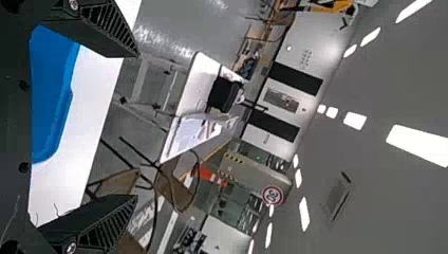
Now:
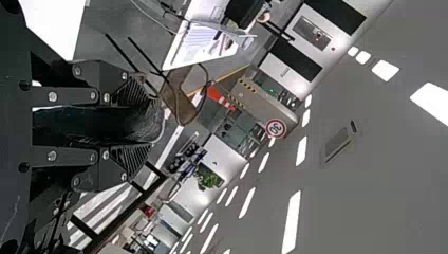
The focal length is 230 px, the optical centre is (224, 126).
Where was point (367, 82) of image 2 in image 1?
[342, 133]
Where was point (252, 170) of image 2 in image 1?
[258, 247]
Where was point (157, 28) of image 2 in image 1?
[145, 123]
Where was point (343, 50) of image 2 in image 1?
[313, 109]
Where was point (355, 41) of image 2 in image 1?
[321, 100]
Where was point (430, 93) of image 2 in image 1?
[403, 134]
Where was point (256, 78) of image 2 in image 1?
[240, 149]
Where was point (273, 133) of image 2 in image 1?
[270, 201]
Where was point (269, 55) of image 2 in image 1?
[248, 126]
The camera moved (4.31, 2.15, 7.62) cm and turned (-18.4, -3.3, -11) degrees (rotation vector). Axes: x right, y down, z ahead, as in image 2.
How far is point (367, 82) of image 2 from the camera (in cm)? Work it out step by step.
In image 1: (342, 133)
Lens distortion: small
With the camera's turn undone = (342, 133) rotated by (18.4, 3.3, 11) degrees = (366, 82)
Parallax in x = 366 − 367 = -1 px, too small to triangulate
Estimated depth ≈ 490.8 cm
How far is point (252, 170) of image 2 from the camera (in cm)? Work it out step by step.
In image 1: (258, 247)
Lens distortion: small
With the camera's turn undone = (258, 247) rotated by (18.4, 3.3, 11) degrees = (253, 170)
Parallax in x = 253 − 252 = 1 px, too small to triangulate
Estimated depth ≈ 865.4 cm
